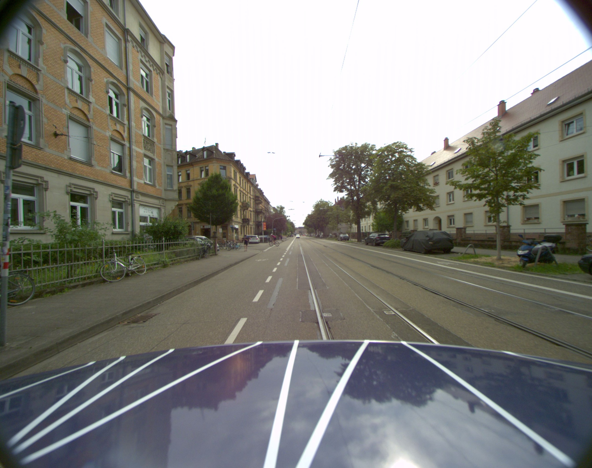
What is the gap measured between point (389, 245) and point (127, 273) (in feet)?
67.3

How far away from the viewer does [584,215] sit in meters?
14.3

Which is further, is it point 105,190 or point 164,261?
point 105,190

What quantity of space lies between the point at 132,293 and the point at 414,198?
792 inches

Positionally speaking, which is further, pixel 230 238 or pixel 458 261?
pixel 230 238

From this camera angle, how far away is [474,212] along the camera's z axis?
2326cm

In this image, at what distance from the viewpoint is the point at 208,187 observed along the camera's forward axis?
23.6m

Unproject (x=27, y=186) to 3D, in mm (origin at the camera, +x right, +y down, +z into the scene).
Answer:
(-12457, -2302, 9624)

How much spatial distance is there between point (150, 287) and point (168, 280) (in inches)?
34.1

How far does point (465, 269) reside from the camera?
9329 millimetres

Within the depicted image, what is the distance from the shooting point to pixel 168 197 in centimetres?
1922

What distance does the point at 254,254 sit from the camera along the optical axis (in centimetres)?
1774

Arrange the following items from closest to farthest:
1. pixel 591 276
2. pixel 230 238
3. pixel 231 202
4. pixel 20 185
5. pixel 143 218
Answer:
pixel 591 276, pixel 20 185, pixel 143 218, pixel 231 202, pixel 230 238

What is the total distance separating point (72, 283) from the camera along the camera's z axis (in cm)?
598

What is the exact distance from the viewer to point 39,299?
16.3 feet

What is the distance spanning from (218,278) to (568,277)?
13.2 metres

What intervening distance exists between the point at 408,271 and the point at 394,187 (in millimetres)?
12536

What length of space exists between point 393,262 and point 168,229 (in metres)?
14.2

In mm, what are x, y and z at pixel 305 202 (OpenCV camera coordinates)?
(1116, -4349, 26924)

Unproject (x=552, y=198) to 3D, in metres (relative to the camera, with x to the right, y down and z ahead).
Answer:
(19.79, -2.89, 16.12)

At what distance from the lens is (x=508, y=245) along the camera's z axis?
13.6 m

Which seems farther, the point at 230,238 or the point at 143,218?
the point at 230,238

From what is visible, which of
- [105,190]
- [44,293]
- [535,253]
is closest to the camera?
[44,293]
